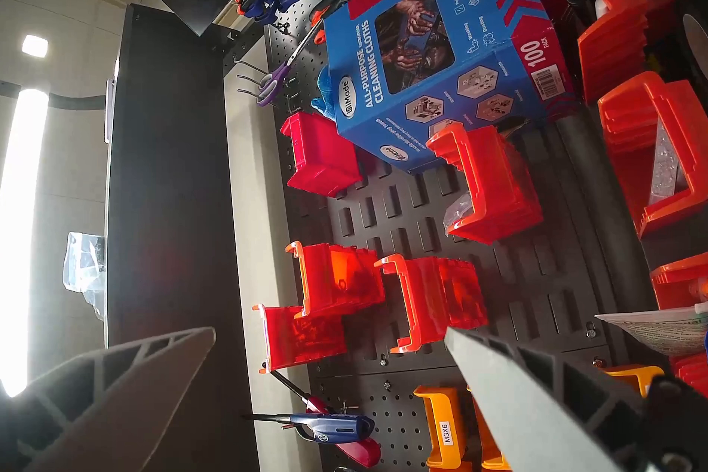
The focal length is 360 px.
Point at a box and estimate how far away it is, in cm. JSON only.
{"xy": [450, 38], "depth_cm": 33.5}
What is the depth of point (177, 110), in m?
0.873
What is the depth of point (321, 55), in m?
0.762
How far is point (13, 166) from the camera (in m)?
0.717
